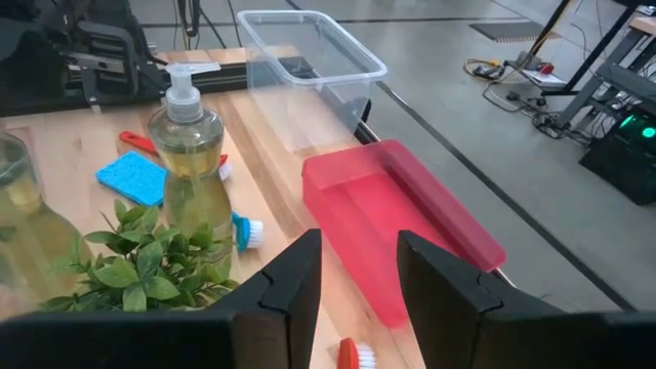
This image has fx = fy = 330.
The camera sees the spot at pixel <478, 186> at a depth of 6.8 ft.
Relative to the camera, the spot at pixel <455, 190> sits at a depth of 6.6 ft.
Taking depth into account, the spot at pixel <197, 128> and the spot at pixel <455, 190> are 6.4 ft apart.
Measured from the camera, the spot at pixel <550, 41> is 11.7 ft away.
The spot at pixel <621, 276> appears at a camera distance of 5.8 ft.
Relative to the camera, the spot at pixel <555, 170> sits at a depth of 7.7 ft.
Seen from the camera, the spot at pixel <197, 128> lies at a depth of 0.9 ft.
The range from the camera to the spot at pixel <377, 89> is 9.0 ft.
